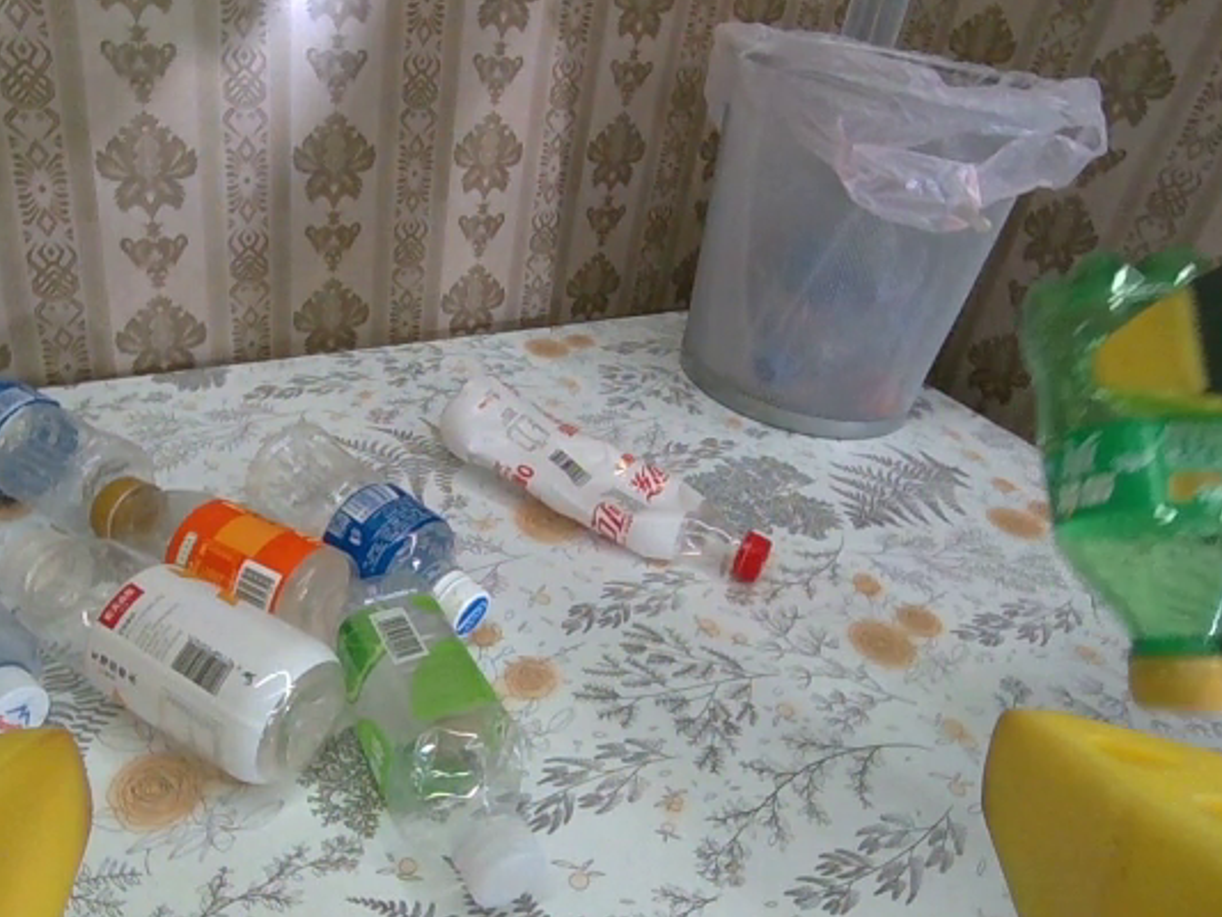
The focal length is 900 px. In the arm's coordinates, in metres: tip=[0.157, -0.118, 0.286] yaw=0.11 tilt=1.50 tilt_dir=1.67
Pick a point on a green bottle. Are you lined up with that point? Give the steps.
Green bottle: pixel (1140, 461)
Going straight down, the gripper lands: below the picture
Error right in the picture ≈ 0.214 m
Error up in the picture ≈ 0.188 m
Picture right, in the arm's axes = (cos(yaw), sin(yaw)) = (cos(0.11), sin(0.11)) = (0.994, 0.110)
Picture up, in the arm's axes = (-sin(yaw), cos(yaw)) = (-0.110, 0.994)
Move = error right × picture right + error up × picture up = 0.214 × (0.994, 0.110) + 0.188 × (-0.110, 0.994) = (0.192, 0.210) m
Goal = tip + move = (0.157, -0.118) + (0.192, 0.210) = (0.349, 0.092) m
Length of the move = √(0.192² + 0.210²) = 0.285 m
Lined up (within 0.02 m)? 0.285 ≥ 0.02, so no
